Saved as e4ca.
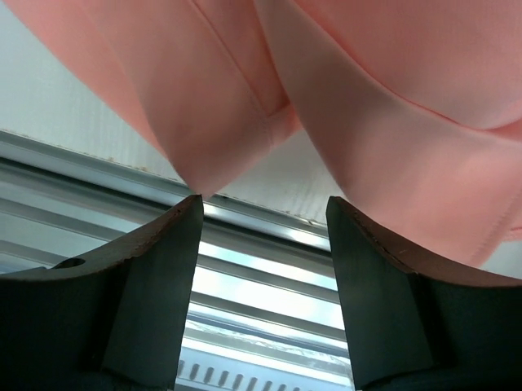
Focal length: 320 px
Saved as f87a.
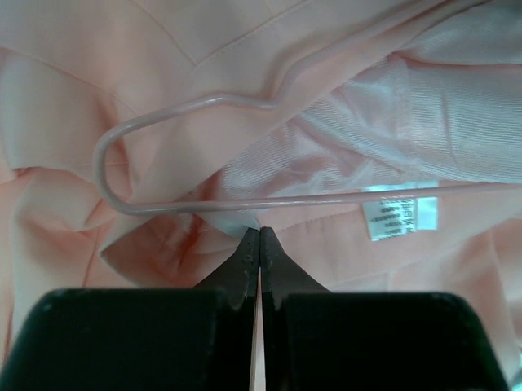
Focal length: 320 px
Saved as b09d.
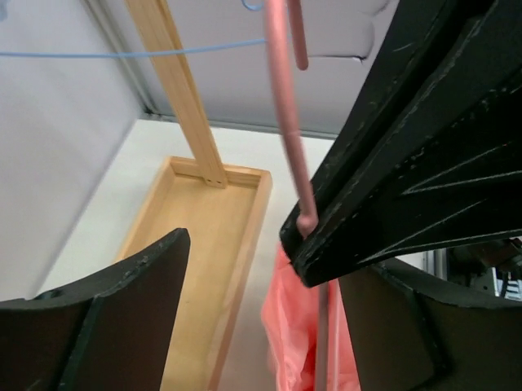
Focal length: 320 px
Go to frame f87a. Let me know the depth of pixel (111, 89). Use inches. Pixel (111, 89) lies at roughly 6.3 inches from the camera.
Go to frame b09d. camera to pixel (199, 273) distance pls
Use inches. The picture puts pixel (199, 273) at a depth of 23.4 inches.
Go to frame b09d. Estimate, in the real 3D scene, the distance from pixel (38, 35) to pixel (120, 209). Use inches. The distance separating pixel (38, 35) and pixel (120, 209) is roughly 13.7 inches.
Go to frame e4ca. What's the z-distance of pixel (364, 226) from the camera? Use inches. Pixel (364, 226) has a depth from the camera of 4.3 inches.
